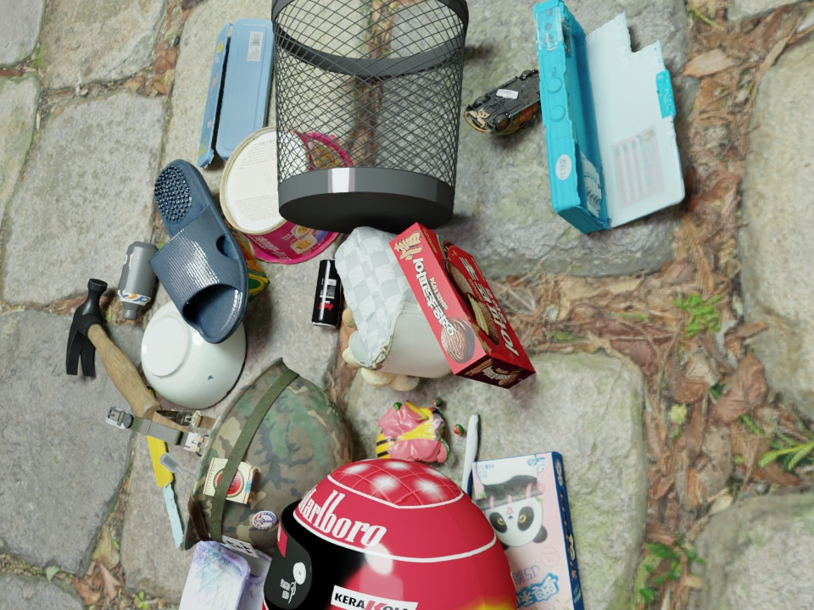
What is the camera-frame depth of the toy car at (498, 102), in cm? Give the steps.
Edges: (463, 117), (538, 74)
Actual size across the line of sight ≈ 9.5 cm
Size in the image = sqrt((538 - 463)^2 + (117 - 74)^2) = 86 px
Focal length ≈ 780 px
Distance = focal length * actual size / size in the image = 780 * 9.5 / 86 = 86.2 cm
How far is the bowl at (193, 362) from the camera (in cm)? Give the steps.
Edges: (171, 301), (172, 403)
Actual size across the line of sight ≈ 13.3 cm
Size in the image = sqrt((172 - 171)^2 + (403 - 301)^2) = 102 px
Distance = focal length * actual size / size in the image = 780 * 13.3 / 102 = 101.7 cm
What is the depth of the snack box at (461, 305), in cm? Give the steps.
Edges: (414, 223), (502, 387)
Actual size across the line of sight ≈ 18.8 cm
Size in the image = sqrt((502 - 414)^2 + (387 - 223)^2) = 186 px
Distance = focal length * actual size / size in the image = 780 * 18.8 / 186 = 78.8 cm
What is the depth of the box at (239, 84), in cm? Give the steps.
Edges: (246, 18), (224, 161)
Actual size across the line of sight ≈ 19.9 cm
Size in the image = sqrt((246 - 224)^2 + (161 - 18)^2) = 145 px
Distance = focal length * actual size / size in the image = 780 * 19.9 / 145 = 107.0 cm
